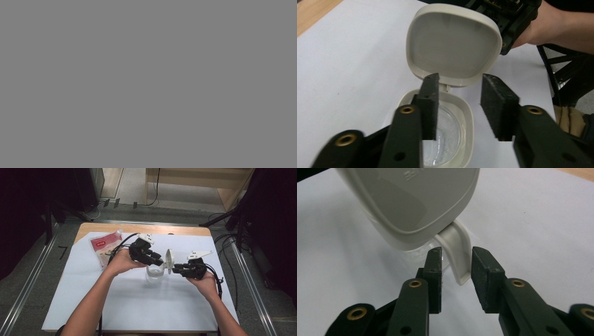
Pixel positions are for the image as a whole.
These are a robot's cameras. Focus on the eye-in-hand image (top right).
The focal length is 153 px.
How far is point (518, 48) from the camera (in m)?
0.380
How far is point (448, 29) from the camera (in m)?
0.112
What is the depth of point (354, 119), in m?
0.218
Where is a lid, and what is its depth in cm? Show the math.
Pixel: (453, 45)
Opposite edges: (406, 35), (498, 55)
Apparent size = √((498 − 406)² + (55 − 35)²) = 94 px
True size ≈ 7.3 cm
Distance from the camera = focal length × true size ÷ apparent size = 153 × 7.3 ÷ 94 = 11.9 cm
